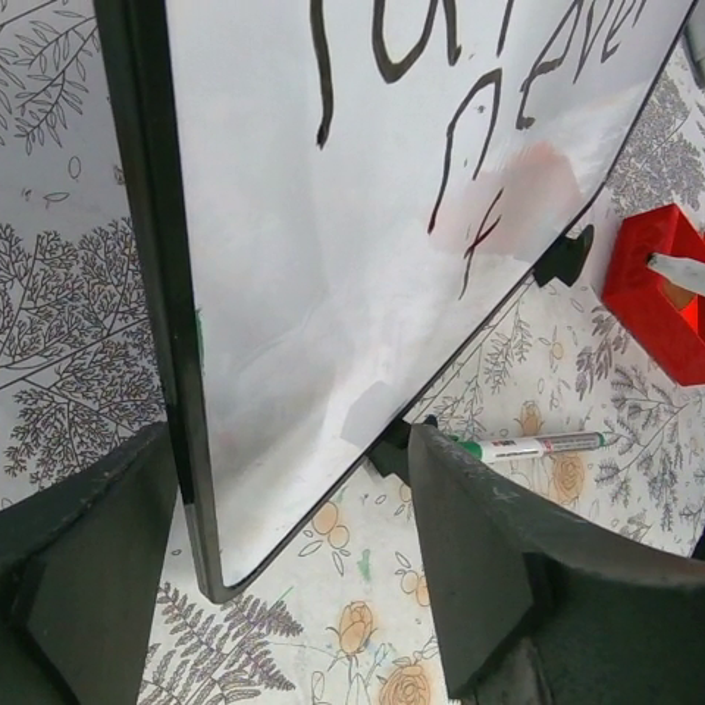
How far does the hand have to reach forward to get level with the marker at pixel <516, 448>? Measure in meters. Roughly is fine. 0.08 m
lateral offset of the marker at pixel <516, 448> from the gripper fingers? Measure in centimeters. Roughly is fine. 10 cm to the right
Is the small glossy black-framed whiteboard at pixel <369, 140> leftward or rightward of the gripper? right
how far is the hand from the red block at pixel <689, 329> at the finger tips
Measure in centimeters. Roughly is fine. 31 cm
